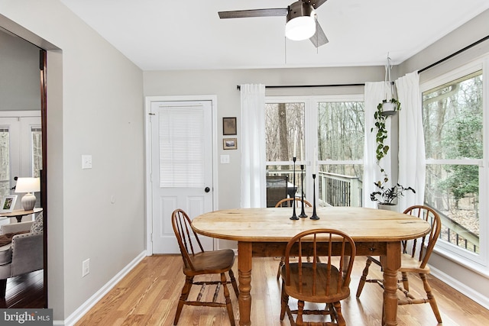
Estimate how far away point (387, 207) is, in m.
2.89
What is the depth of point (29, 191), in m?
2.85
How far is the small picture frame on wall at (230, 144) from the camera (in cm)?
339.3
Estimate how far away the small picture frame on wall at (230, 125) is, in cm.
338.7
